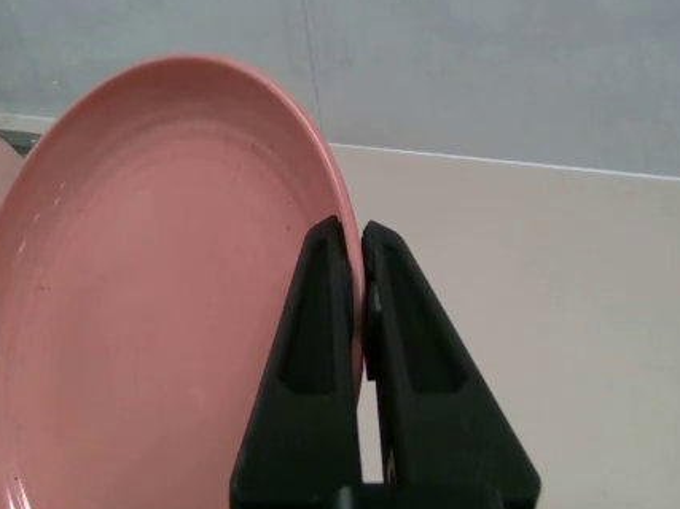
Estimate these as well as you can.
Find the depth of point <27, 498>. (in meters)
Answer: 0.163 m
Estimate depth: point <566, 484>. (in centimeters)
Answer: 34.8 cm
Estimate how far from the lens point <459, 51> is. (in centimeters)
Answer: 68.9 cm
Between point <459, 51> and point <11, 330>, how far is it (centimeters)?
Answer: 64.9 cm
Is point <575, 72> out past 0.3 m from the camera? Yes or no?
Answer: yes
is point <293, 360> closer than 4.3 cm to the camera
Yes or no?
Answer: no
